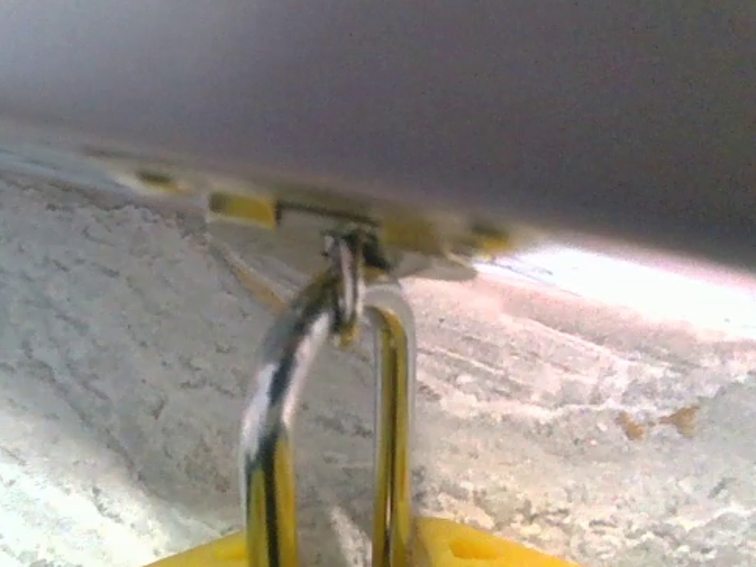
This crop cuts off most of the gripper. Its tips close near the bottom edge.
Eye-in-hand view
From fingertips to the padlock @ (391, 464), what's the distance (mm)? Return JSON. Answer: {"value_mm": 15}
